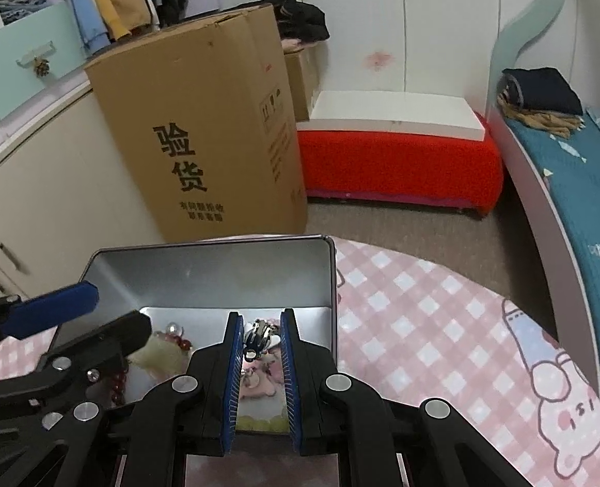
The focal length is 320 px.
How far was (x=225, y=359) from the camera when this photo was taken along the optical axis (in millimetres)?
90

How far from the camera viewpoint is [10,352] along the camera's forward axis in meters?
0.193

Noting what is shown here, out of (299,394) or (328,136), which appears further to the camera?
(328,136)

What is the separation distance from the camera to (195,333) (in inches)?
7.87

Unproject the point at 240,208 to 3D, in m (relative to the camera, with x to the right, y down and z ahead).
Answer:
(-0.169, -0.101, 0.906)

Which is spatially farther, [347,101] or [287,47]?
[347,101]

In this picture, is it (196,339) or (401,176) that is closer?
(196,339)

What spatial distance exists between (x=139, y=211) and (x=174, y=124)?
384 mm

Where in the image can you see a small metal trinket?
(259, 335)

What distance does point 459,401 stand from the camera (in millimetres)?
152

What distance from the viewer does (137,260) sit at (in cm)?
17.3

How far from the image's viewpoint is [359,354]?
0.182m

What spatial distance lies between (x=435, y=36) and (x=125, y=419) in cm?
142.2

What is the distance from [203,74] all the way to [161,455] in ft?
2.319

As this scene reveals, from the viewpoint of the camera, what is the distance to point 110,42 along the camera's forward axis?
69.5 cm

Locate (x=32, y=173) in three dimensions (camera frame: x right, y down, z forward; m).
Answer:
(-0.630, -0.175, 0.551)

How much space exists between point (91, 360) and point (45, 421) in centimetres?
3.8

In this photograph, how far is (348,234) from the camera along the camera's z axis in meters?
1.231
